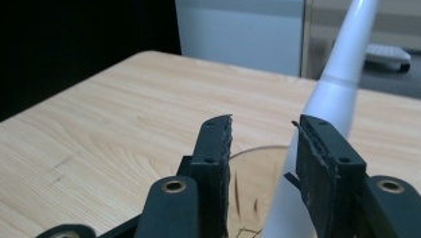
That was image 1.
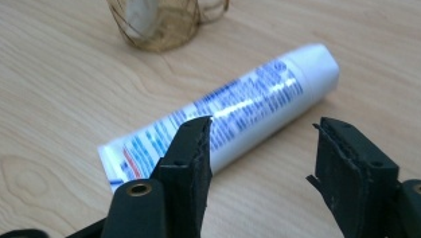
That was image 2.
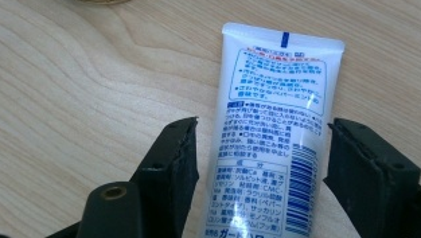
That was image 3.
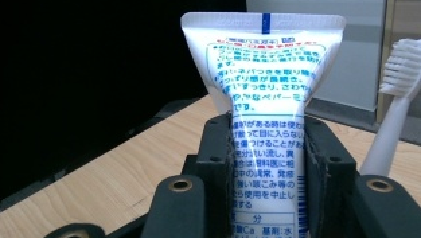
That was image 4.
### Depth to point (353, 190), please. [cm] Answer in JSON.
{"value_cm": 7.0}

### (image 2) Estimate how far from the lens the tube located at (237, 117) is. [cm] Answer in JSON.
{"value_cm": 16.6}

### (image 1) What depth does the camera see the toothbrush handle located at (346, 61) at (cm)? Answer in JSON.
{"value_cm": 11.8}

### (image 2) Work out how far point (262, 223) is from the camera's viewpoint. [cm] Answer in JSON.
{"value_cm": 15.7}

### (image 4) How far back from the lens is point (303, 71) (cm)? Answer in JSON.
{"value_cm": 9.6}

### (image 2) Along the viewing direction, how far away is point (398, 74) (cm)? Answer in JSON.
{"value_cm": 21.5}

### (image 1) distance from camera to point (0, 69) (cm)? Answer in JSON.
{"value_cm": 109.5}

